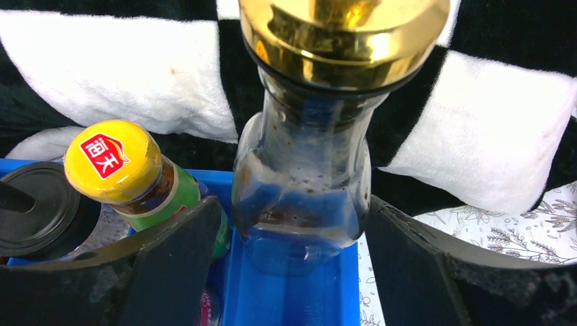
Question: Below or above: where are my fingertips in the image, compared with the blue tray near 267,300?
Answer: above

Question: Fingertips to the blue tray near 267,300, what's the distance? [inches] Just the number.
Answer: 6.2

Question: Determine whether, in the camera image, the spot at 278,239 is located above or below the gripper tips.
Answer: below

